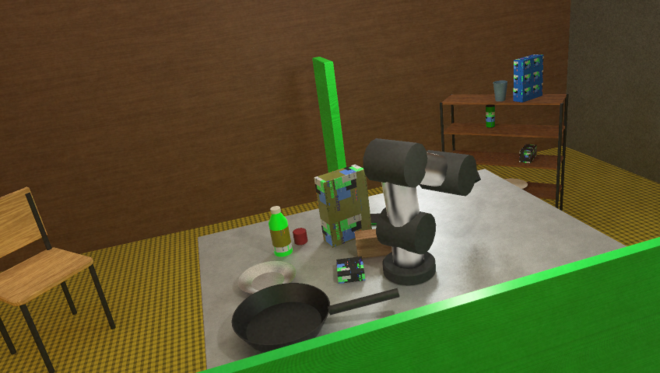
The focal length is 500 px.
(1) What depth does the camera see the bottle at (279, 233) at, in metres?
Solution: The z-distance from the camera to the bottle at (279, 233) is 1.50 meters.
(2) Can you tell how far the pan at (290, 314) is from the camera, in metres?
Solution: Judging by eye, the pan at (290, 314) is 1.25 meters from the camera.
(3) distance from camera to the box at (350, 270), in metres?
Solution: In camera coordinates, the box at (350, 270) has a depth of 1.36 meters.
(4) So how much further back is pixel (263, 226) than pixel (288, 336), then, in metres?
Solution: The camera's distance to pixel (263, 226) is greater than its distance to pixel (288, 336) by 0.57 meters.
